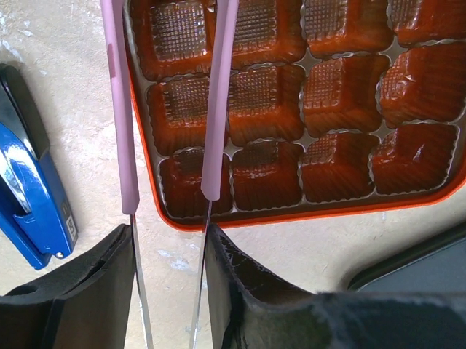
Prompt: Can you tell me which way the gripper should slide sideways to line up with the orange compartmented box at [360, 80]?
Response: Right.

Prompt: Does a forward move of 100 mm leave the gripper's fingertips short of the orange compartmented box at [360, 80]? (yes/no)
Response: No.

